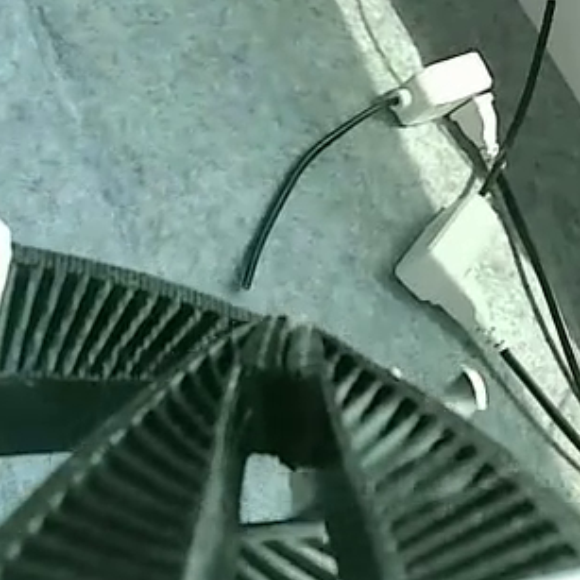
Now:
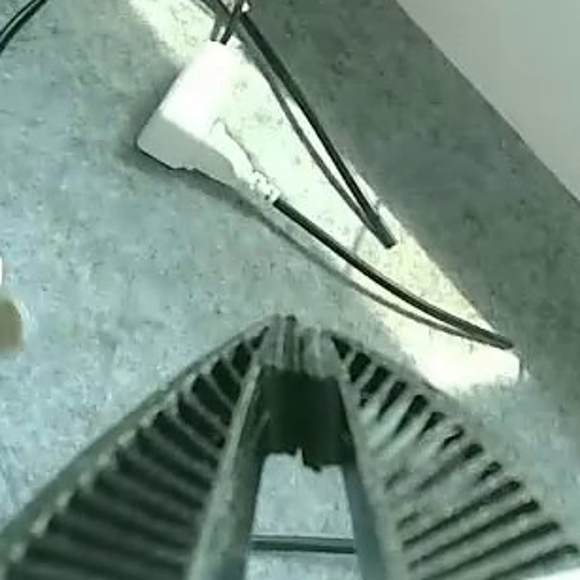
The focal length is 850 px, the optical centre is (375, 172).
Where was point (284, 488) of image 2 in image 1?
out of view
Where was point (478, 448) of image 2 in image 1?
on the gripper
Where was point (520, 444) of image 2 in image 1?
out of view
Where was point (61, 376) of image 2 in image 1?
hidden
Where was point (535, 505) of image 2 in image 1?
on the gripper
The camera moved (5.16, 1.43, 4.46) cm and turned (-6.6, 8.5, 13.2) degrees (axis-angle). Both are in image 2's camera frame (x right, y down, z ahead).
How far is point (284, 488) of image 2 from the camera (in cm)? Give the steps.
Match in image 1: out of view, so can't triangulate
Depth: about 30.1 cm
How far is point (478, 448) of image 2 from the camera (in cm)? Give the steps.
Match in image 1: it moves with the camera, so can't triangulate
Depth: about 10.1 cm
